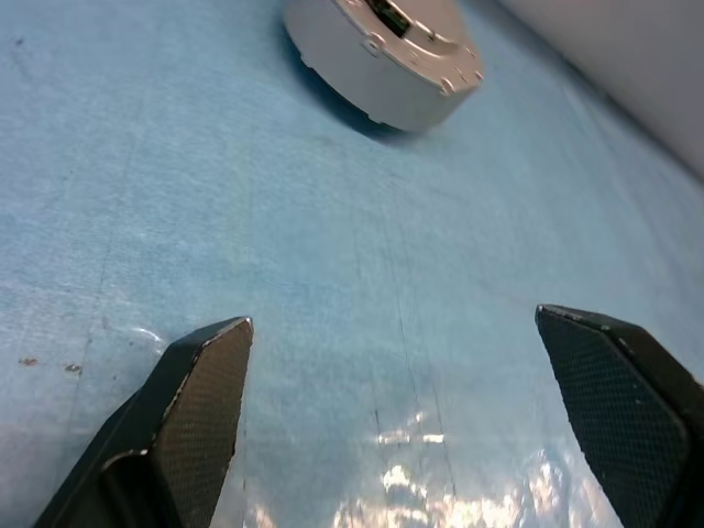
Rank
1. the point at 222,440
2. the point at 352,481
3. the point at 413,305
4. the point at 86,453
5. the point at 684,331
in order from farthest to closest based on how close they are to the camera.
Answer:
the point at 684,331 → the point at 413,305 → the point at 352,481 → the point at 222,440 → the point at 86,453

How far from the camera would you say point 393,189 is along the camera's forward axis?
0.19 m

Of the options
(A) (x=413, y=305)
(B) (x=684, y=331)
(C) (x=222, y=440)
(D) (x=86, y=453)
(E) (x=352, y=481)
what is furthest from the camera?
(B) (x=684, y=331)

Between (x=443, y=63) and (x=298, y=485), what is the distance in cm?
16.9

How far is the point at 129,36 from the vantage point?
0.14m

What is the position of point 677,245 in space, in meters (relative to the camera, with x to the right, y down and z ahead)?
(0.301, -0.020, 0.396)

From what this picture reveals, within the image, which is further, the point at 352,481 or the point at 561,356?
the point at 352,481

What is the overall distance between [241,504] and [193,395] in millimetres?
45

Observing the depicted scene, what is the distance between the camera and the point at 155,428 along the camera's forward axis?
6.2 centimetres

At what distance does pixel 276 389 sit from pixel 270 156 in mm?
83

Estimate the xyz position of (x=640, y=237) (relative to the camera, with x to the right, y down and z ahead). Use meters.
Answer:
(0.235, -0.024, 0.349)

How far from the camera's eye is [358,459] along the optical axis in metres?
0.12

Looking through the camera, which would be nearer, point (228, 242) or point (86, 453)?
point (86, 453)

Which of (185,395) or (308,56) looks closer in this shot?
(185,395)

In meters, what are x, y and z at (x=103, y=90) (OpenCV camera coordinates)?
(-0.075, -0.054, 0.131)

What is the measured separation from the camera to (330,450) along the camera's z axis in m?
0.12

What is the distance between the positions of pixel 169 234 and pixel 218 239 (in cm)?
1.4

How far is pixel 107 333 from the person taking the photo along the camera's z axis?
102 millimetres

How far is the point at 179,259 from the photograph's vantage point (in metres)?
0.12

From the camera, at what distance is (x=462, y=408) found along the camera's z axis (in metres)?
0.15

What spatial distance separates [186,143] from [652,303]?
318mm

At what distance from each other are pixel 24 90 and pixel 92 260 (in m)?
0.05

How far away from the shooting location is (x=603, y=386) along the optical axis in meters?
0.08
